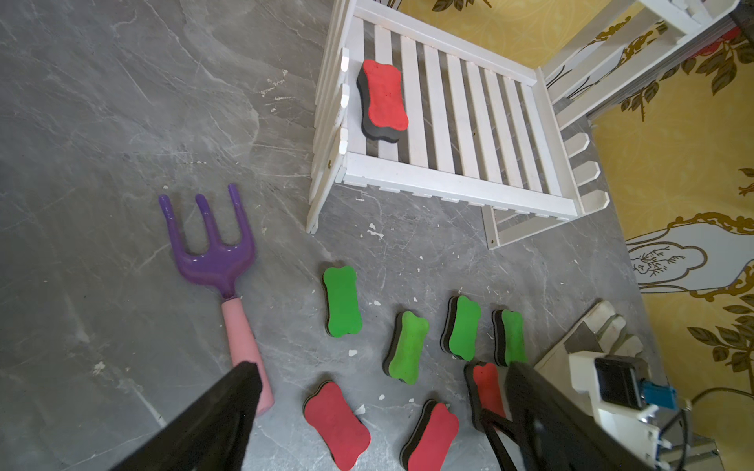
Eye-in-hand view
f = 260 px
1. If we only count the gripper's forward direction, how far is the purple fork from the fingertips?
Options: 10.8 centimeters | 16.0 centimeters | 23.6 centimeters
16.0 centimeters
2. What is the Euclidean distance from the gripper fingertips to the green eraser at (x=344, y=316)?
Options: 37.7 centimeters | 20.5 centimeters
20.5 centimeters
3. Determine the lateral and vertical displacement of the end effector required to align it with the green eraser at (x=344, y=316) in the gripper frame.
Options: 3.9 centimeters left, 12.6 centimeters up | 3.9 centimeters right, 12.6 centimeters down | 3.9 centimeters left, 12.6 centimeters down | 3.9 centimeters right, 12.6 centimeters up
3.9 centimeters left, 12.6 centimeters down
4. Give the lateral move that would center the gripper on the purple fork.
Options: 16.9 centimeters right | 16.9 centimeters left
16.9 centimeters left
